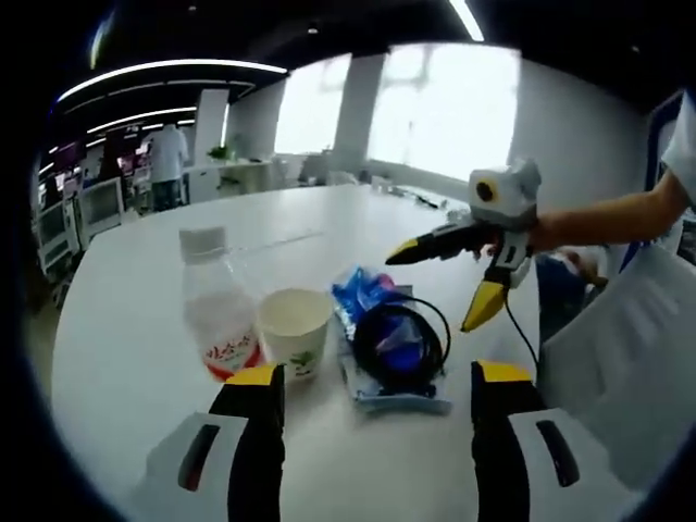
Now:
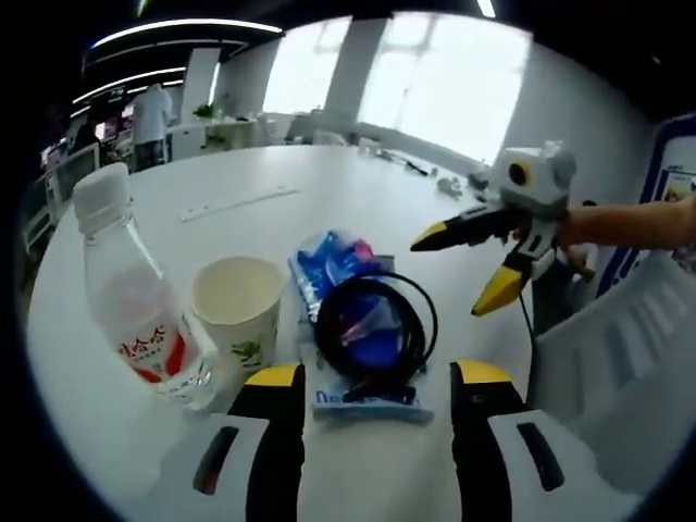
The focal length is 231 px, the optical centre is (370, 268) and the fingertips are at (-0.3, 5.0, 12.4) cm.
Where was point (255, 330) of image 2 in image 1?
[312, 340]
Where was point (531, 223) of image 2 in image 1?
[503, 236]
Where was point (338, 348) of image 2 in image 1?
[373, 357]
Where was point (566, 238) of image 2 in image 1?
[541, 246]
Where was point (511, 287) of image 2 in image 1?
[495, 300]
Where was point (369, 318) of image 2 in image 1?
[395, 333]
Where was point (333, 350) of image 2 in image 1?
[367, 360]
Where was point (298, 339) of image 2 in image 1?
[339, 353]
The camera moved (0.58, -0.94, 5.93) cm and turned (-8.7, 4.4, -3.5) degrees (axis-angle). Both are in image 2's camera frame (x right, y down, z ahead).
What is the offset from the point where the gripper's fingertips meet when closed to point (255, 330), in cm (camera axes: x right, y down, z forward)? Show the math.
Same point in image 1: (312, 340)
Lens distortion: too large to triangulate
Depth: about 13.1 cm
Right of the camera: about -7.4 cm
Down from the camera: about 4.0 cm
Offset = (right, down, depth) - fingertips = (-7.4, 4.0, 13.1) - (-0.3, 5.0, 12.4) = (-7.1, -1.0, 0.7) cm
Between the fingers? no
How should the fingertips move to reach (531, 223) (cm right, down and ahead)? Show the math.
Same point in image 1: (503, 236)
Lens distortion: too large to triangulate
Depth: about 19.0 cm
Right of the camera: about 16.3 cm
Down from the camera: about -4.5 cm
Offset = (right, down, depth) - fingertips = (16.3, -4.5, 19.0) - (-0.3, 5.0, 12.4) = (16.6, -9.5, 6.6) cm
Between the fingers? no
